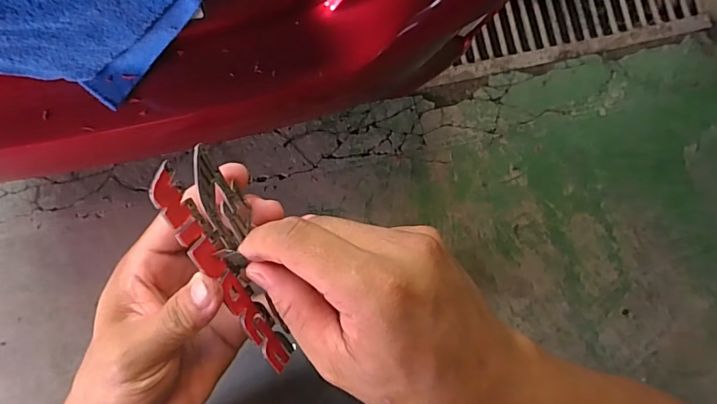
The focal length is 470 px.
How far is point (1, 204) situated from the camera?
1306mm

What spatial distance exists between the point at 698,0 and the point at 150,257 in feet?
7.446

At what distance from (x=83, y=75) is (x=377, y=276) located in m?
0.709

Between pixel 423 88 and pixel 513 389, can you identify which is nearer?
pixel 513 389

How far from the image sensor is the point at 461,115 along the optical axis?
60.96 inches

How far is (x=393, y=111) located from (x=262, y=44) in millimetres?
810

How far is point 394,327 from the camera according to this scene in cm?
18.8

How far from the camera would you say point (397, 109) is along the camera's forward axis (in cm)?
153.2

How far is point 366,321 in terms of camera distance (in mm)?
190

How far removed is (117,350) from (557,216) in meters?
1.494

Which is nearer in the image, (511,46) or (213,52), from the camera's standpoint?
(213,52)

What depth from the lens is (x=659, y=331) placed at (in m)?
1.569

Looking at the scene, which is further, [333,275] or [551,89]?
[551,89]

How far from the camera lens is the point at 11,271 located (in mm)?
1274

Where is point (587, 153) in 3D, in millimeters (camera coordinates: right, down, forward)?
(726, -155, 1613)

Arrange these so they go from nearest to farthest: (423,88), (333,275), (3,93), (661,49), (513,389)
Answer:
1. (333,275)
2. (513,389)
3. (3,93)
4. (423,88)
5. (661,49)

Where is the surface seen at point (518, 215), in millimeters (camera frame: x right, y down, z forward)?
(482, 41, 1508)

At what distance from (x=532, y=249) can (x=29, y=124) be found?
1497 mm

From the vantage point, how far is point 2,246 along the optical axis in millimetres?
1278

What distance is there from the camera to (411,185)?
147.8 cm

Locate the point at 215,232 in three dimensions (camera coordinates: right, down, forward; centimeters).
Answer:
(-7.3, 1.6, 23.2)

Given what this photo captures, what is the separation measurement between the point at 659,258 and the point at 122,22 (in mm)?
1614

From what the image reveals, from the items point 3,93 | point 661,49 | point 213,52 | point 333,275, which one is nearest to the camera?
point 333,275
